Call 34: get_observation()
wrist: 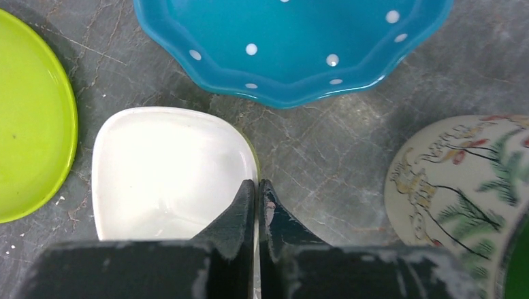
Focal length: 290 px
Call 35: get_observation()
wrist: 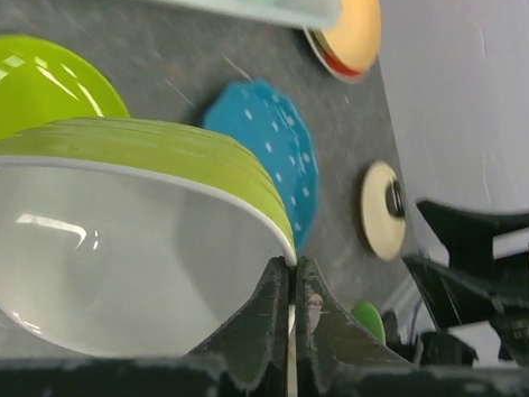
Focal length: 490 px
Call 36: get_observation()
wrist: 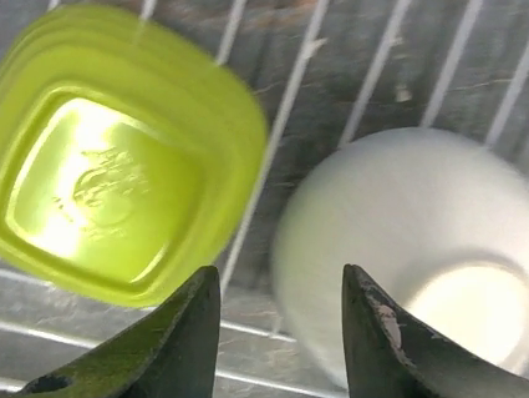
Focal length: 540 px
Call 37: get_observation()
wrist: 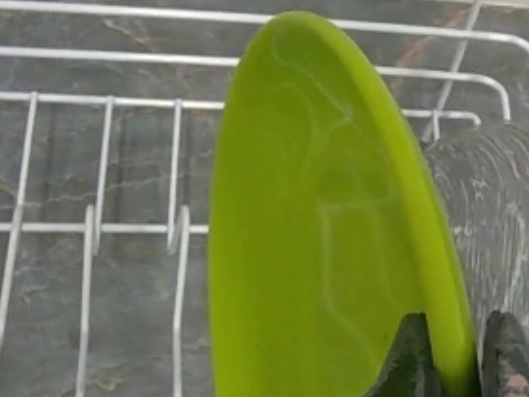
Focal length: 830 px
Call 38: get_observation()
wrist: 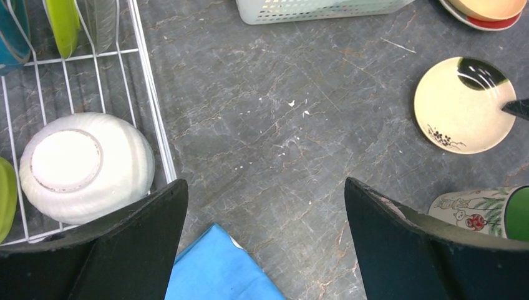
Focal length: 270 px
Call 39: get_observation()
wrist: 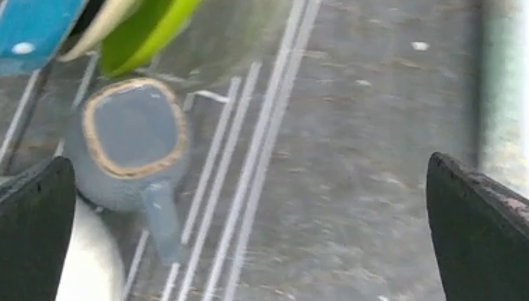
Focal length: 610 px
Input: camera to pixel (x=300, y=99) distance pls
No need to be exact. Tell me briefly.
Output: 16 inches.
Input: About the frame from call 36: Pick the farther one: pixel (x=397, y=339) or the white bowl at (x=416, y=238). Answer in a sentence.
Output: The more distant is the white bowl at (x=416, y=238).
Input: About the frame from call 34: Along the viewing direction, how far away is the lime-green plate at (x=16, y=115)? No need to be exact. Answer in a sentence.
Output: The depth is 8 inches.
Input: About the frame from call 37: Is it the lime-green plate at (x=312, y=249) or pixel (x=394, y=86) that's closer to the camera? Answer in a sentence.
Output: The closer one is the lime-green plate at (x=312, y=249).
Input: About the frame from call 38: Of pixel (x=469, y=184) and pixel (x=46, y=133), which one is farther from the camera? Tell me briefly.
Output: Pixel (x=469, y=184).
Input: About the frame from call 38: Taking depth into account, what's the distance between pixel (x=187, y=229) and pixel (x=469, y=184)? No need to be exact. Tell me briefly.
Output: roughly 17 inches
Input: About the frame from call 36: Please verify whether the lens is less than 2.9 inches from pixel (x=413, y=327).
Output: nope
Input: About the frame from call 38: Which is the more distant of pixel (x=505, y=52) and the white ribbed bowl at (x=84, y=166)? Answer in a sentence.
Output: Pixel (x=505, y=52) is further away.
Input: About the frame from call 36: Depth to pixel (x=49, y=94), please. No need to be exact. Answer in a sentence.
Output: That's 6 inches.
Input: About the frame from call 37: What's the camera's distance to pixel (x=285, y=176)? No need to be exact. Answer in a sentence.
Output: The depth is 8 inches.
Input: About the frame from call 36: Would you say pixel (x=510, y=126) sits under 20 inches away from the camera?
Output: yep
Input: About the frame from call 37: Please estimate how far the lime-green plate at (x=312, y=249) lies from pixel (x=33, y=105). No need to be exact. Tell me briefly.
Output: Around 10 inches.
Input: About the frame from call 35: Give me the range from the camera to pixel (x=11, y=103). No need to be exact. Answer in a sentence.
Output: The camera is 13 inches from pixel (x=11, y=103).
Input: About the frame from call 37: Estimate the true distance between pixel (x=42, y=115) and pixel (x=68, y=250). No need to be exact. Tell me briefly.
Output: Close to 3 inches.
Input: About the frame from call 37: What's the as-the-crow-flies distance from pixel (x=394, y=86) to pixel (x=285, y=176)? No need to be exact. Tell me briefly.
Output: Roughly 9 inches in a straight line.
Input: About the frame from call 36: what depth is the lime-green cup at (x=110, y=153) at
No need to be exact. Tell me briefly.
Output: Close to 6 inches.
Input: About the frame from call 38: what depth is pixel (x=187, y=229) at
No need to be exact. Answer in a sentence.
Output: That's 13 inches.
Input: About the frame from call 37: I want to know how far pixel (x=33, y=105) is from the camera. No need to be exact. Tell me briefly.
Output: 17 inches, roughly.
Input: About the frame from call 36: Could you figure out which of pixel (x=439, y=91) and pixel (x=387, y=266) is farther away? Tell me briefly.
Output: Pixel (x=439, y=91), by depth.
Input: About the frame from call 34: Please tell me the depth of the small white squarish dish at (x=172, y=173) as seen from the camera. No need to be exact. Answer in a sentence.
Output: I'd say 7 inches.
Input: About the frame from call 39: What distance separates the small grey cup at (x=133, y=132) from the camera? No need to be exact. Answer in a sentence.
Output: It's 10 inches away.
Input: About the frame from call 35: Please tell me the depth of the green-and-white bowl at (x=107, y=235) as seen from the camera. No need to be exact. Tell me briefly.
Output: Looks like 7 inches.
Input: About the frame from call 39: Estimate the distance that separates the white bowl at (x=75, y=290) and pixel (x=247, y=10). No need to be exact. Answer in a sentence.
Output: I get 8 inches.
